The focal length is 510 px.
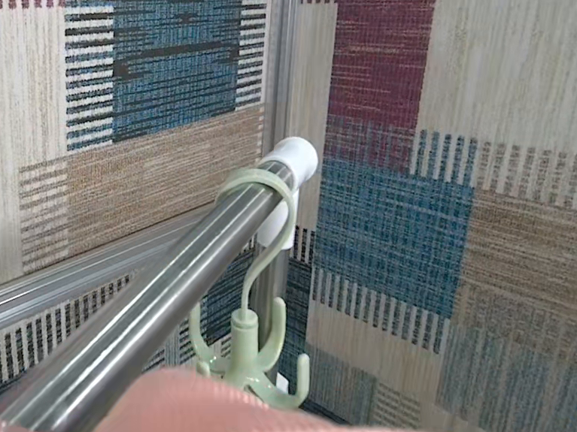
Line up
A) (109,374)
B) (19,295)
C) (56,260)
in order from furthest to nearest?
(56,260) → (19,295) → (109,374)

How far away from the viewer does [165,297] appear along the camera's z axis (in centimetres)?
17.6

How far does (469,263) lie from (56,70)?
24.03 inches

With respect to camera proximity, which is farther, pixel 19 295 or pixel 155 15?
pixel 155 15

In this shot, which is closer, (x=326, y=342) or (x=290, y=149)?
(x=290, y=149)

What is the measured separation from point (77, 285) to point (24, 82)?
0.731 feet

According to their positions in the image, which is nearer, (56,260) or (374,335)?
(56,260)

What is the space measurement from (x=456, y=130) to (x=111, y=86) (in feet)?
1.52

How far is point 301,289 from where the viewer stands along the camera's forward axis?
3.178ft

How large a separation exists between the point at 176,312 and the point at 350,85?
27.08 inches

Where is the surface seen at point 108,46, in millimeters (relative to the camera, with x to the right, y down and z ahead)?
(-200, -181, 533)

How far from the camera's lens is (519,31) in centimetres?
70.2

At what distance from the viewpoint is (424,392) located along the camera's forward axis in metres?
0.91

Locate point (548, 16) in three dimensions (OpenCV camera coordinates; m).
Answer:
(0.281, -0.217, 0.684)

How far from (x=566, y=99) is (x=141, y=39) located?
49.9 cm

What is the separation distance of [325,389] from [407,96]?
513 millimetres

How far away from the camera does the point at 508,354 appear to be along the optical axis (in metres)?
0.83

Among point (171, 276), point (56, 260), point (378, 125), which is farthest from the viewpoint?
point (378, 125)

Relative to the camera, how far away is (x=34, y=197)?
49.6 cm

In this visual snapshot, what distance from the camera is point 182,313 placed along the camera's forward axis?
0.18 m

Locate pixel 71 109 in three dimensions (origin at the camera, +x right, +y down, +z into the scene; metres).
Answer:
(-0.233, -0.109, 0.508)

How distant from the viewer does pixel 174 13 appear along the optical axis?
616mm

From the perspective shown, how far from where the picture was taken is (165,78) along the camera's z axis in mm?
632
